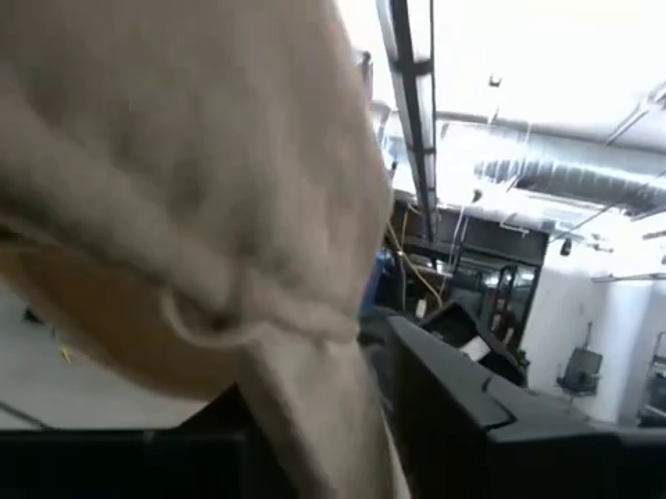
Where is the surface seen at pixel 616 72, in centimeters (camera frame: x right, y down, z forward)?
(200.0, -125.1, 326.6)

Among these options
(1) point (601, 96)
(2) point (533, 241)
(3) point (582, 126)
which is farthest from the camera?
(2) point (533, 241)

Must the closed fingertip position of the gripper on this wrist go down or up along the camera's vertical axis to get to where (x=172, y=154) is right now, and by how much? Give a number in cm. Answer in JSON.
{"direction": "up", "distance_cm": 3.4}

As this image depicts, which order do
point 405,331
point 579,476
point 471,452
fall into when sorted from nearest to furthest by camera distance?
point 579,476
point 471,452
point 405,331

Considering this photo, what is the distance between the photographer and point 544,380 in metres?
4.869

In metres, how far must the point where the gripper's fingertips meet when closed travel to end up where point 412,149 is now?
3.318

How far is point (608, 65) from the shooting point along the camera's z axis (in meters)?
3.205

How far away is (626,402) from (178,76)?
5747mm

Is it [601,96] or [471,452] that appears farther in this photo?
[601,96]

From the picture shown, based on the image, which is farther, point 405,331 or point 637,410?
point 637,410

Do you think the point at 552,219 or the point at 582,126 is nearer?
the point at 582,126

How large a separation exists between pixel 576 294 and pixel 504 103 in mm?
2184

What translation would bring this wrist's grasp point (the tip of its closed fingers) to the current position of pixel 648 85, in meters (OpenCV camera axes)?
(2.240, -1.193, 3.194)

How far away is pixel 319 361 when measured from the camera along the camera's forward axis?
0.243 feet

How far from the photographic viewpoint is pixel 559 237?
4821mm

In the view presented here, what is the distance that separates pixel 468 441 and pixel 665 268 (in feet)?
18.638

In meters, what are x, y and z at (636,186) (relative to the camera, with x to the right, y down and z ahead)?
(2.720, -0.567, 4.158)

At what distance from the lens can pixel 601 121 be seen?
394.0 centimetres

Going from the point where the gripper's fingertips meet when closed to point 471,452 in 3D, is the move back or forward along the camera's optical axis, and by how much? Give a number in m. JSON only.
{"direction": "back", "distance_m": 0.047}

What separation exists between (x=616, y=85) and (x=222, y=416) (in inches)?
162.22

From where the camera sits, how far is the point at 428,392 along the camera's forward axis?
7.7 cm

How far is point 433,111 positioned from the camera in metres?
2.652

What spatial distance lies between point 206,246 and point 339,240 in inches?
1.10

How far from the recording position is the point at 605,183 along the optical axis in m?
4.245

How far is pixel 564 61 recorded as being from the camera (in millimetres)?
3284

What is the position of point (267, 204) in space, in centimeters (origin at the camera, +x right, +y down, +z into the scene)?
(-1.1, -0.7, 7.1)

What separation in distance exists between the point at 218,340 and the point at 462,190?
16.329 ft
